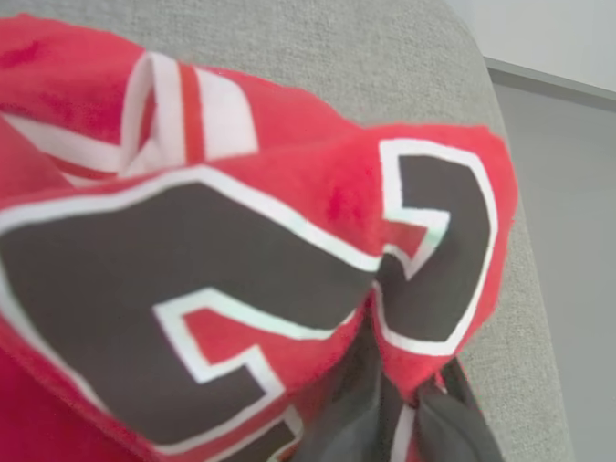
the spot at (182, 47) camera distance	0.198 m
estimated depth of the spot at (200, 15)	0.209 m
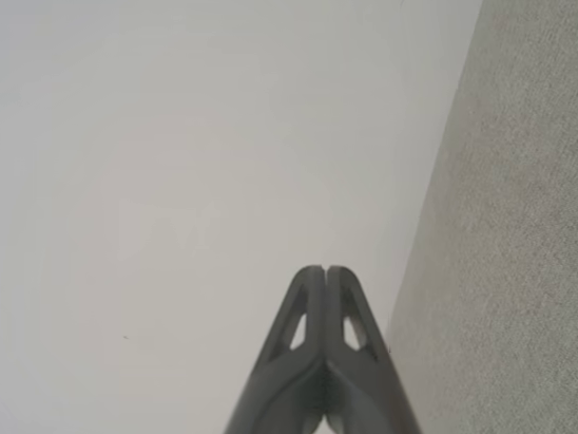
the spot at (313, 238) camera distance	0.615 m
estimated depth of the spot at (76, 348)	0.649 m
